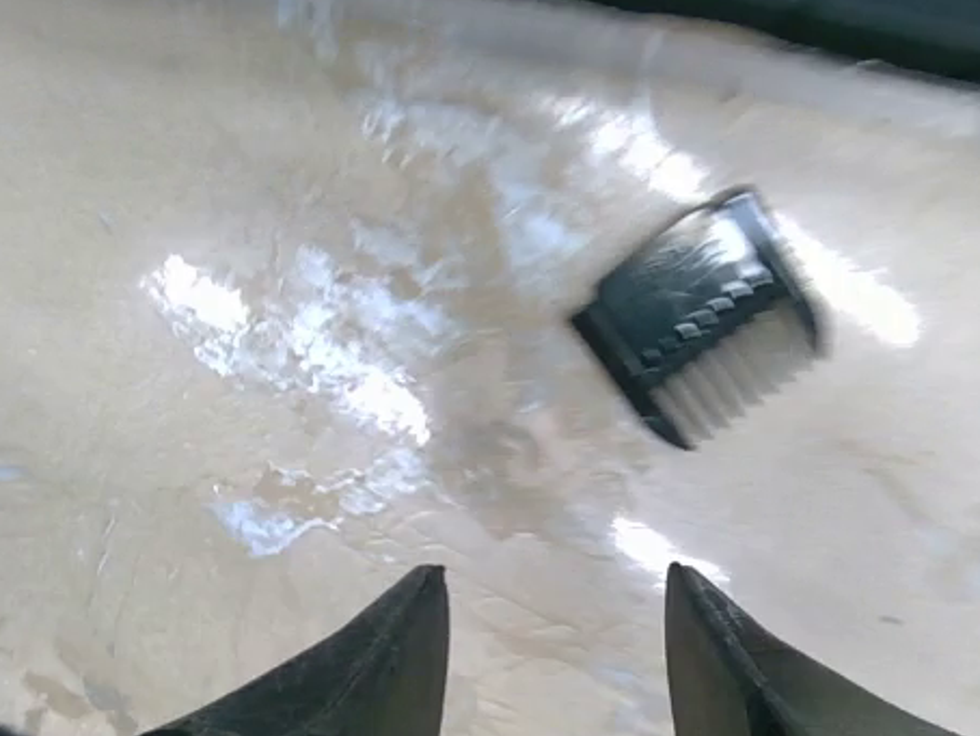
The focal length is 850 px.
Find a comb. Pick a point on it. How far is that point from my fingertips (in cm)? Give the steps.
Where the fingertips would meet: at (555, 584), depth ≈ 14.9 cm
Comb: at (702, 322), depth ≈ 19.8 cm
Ahead = object depth - fingertip depth = 19.8 - 14.9 = 4.9 cm
Right of the fingertips ≈ 3.4 cm
Down from the fingertips ≈ -5.5 cm
Total distance = sqrt(ahead^2 + right^2 + down^2) = sqrt(4.9^2 + 3.4^2 + (-5.5)^2) = 8.1 cm
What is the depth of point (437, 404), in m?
0.209
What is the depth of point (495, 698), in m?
0.237
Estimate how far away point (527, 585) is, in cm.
22.6
